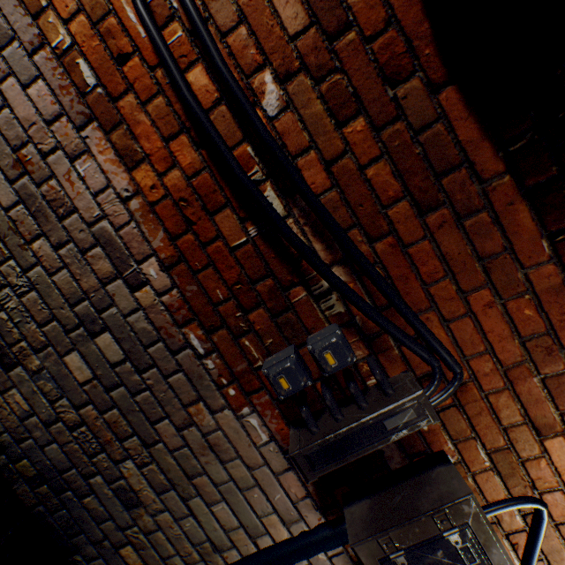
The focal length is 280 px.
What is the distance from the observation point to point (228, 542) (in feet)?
4.41

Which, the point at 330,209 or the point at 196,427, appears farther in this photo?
the point at 196,427

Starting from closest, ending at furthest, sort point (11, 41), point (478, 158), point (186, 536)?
point (478, 158)
point (11, 41)
point (186, 536)

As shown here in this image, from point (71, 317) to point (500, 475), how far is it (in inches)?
74.3

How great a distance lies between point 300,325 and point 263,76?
35.6 inches

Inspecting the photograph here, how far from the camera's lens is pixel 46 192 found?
3.76 feet

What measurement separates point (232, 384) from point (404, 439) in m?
0.75

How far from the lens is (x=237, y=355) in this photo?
119 centimetres

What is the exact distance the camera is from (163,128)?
106 centimetres

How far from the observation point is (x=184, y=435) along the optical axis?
1.27 m

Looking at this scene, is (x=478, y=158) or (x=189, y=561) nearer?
(x=478, y=158)

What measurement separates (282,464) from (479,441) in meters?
0.81

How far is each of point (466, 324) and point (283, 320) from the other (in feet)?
2.19

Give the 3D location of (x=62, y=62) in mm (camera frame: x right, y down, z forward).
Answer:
(-825, -825, 1058)

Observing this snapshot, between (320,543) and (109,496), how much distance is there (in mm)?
1007

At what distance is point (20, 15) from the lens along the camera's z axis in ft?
3.43

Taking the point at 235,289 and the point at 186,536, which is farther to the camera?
the point at 186,536

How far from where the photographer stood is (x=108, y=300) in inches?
47.2

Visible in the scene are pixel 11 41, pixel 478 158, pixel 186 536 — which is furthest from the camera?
pixel 186 536

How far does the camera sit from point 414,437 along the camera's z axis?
45.4 inches

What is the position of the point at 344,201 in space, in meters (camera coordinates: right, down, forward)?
(0.22, -0.29, 1.01)

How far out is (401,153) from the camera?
93 cm

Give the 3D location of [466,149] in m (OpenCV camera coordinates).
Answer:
(0.57, -0.41, 0.88)
